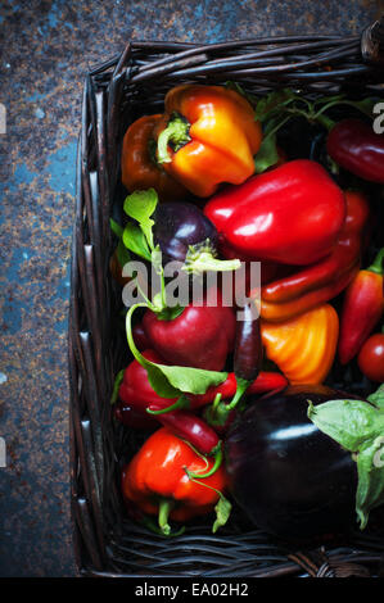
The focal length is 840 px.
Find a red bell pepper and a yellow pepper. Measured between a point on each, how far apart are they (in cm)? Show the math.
Red bell pepper: pixel (281, 214), depth ≈ 60.7 cm
Yellow pepper: pixel (303, 344), depth ≈ 63.5 cm
Offset across the image ≈ 9.7 cm
Depth offset = 63.5 − 60.7 = 2.8 cm
Distance = √(offset across the image² + depth offset²) = √(9.7² + 2.8²) = 10.1 cm
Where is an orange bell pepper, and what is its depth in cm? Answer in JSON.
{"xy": [207, 137], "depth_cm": 59.9}
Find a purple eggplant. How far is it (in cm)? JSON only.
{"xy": [290, 466], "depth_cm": 58.0}
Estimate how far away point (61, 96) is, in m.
0.705
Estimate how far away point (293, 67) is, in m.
0.560
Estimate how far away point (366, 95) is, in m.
0.625
